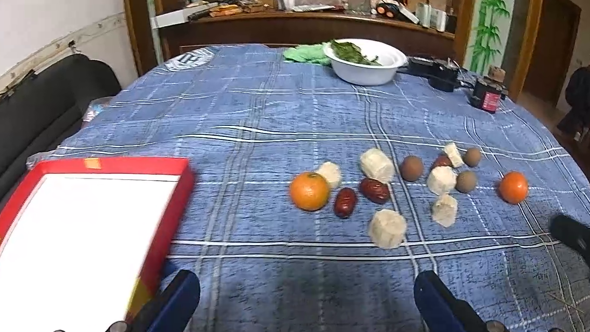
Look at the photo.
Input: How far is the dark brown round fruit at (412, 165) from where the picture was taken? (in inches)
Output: About 9.3 inches from the camera.
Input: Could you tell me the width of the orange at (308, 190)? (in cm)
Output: Around 3.2 centimetres across.
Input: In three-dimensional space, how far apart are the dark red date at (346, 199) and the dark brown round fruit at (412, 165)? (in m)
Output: Around 0.082 metres.
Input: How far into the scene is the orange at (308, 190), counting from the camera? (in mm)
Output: The camera is 201 millimetres from the orange at (308, 190).
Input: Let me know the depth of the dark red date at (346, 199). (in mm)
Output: 205 millimetres, roughly.
